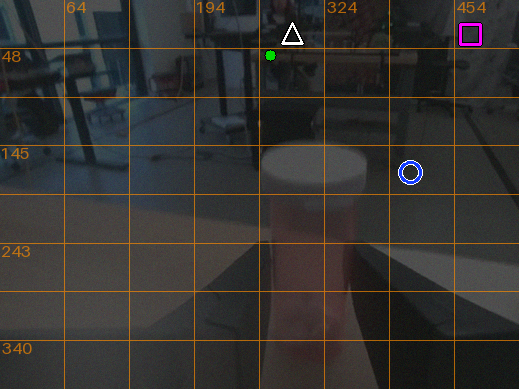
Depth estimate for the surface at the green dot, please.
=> approximately 261 cm
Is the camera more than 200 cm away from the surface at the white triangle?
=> yes
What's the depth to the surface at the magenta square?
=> approximately 387 cm
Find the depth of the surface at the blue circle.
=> approximately 261 cm
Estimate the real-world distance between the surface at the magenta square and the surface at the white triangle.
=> approximately 250 cm
